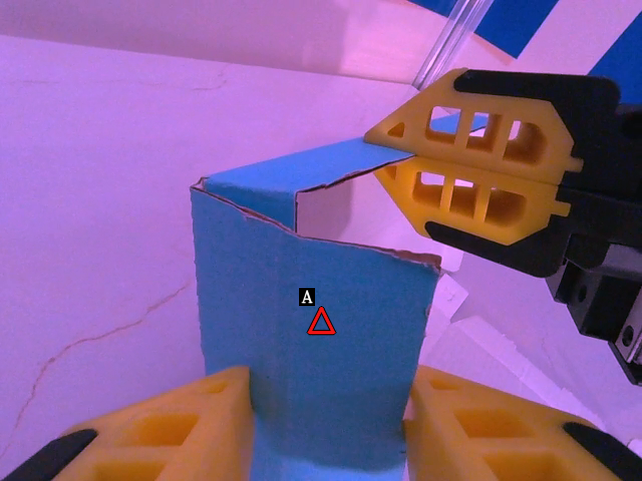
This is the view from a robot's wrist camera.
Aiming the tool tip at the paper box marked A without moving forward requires 0.1 inches left and 1.0 inches up.
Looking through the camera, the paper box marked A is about 3.0 inches away.
